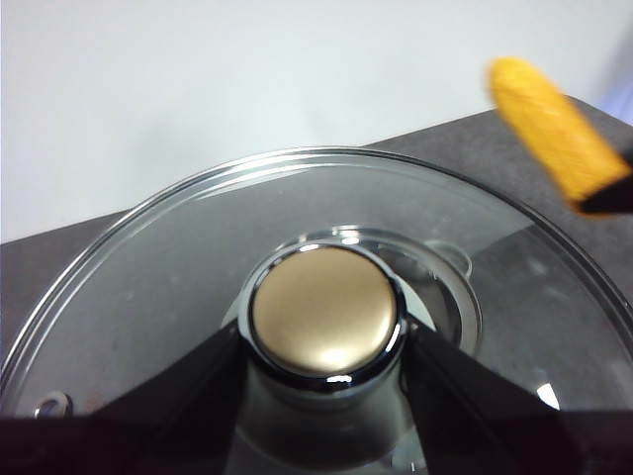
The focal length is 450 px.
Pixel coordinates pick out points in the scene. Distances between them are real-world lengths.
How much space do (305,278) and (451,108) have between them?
95.9 centimetres

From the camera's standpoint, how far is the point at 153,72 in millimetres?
670

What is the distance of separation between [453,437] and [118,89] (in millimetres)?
711

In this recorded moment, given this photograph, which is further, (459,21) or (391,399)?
(459,21)

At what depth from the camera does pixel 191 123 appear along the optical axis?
2.450 feet

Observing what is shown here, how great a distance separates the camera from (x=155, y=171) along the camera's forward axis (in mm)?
775

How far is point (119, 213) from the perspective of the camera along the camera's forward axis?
791mm

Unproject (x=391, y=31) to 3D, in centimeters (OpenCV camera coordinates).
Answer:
(11.8, -36.5, 79.4)

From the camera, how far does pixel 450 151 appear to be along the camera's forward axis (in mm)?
931

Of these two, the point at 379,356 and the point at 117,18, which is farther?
the point at 117,18

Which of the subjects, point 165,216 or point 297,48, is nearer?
point 165,216

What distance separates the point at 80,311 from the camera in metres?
0.245

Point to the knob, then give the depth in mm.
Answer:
(324, 310), 106 mm

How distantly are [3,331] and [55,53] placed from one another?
1.259ft

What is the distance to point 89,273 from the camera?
26.2 cm

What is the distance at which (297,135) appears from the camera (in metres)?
0.851

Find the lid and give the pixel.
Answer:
(179,257)

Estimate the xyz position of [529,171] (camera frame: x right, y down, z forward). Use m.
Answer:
(0.391, -0.126, 0.858)

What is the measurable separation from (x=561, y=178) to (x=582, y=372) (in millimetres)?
344
